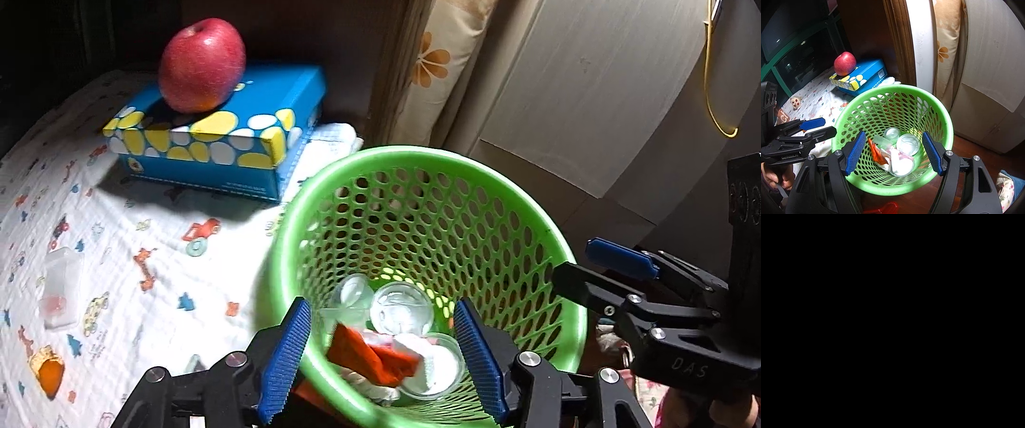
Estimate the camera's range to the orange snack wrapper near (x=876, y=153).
28.4 cm
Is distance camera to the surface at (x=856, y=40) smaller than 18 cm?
No
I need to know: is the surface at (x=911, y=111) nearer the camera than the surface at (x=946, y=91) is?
Yes
